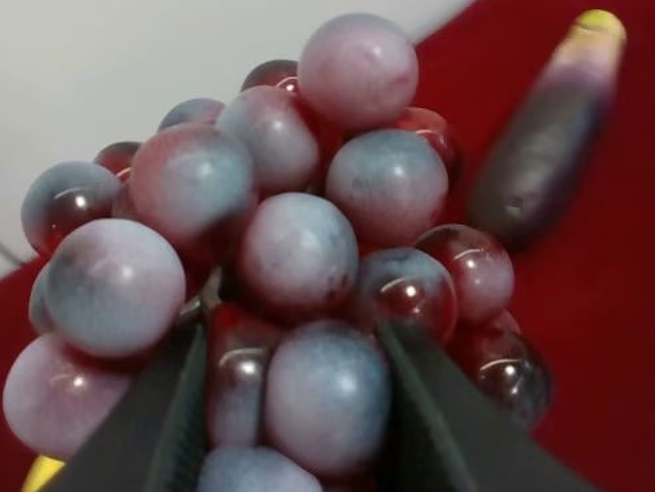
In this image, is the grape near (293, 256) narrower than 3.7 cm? yes
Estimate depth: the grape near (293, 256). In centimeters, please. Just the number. 10.7
